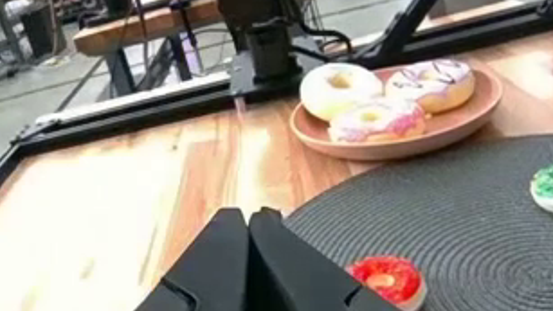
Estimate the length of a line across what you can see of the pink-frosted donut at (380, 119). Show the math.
Real size ≈ 8.2 cm
Opposite edges: (332, 120), (424, 120)
Apparent size = 424 - 332 = 92 px
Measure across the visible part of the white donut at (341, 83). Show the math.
Real size ≈ 8.0 cm
Opposite edges: (302, 104), (369, 72)
Apparent size = √((369 - 302)² + (104 - 72)²) = 74 px
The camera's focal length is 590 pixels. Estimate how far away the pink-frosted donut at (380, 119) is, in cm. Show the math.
Depth = focal length · real size / apparent size = 590 · 8.2 / 92 = 52.6 cm
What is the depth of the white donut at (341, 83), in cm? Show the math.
Depth = focal length · real size / apparent size = 590 · 8.0 / 74 = 63.8 cm
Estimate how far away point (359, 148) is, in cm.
50.8
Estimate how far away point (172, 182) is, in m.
0.609
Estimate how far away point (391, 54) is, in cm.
73.6
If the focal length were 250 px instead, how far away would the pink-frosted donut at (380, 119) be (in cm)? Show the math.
Depth = focal length · real size / apparent size = 250 · 8.2 / 92 = 22.3 cm
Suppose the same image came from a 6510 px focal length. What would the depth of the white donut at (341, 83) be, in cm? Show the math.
Depth = focal length · real size / apparent size = 6510 · 8.0 / 74 = 703.8 cm
